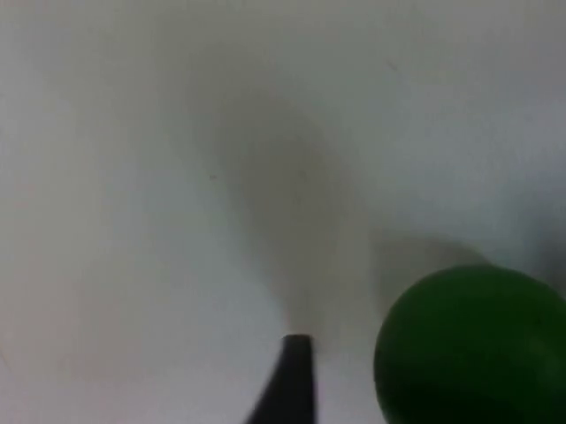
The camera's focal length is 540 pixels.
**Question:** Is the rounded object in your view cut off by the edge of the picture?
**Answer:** Yes, it runs out of the frame at the lower right.

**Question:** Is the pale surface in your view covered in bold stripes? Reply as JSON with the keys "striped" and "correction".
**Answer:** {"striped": false, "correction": "The pale surface is plain, with only soft shadows and a few tiny specks."}

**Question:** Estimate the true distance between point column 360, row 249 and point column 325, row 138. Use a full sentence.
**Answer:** The distance separating point column 360, row 249 and point column 325, row 138 is roughly 0.027 m.

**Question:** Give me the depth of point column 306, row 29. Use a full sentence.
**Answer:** Along the camera's viewing axis, point column 306, row 29 is 0.122 m out.

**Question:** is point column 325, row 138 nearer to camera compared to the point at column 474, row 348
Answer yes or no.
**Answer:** no

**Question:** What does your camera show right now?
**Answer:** A rounded dark green object sits at the lower right in front of a plain, pale greyish surface with soft shadows, and a blurry dark shape pokes in at the bottom edge.

